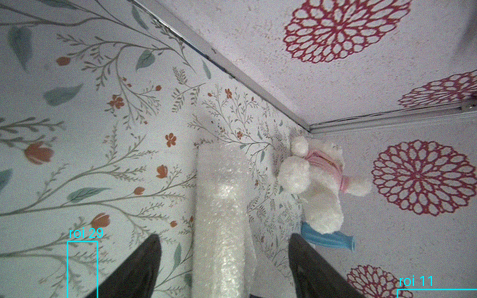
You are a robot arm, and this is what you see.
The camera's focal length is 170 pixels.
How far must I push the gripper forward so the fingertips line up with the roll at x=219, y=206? 8.7 cm.
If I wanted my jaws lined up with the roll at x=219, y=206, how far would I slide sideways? Left: 0.9 cm.
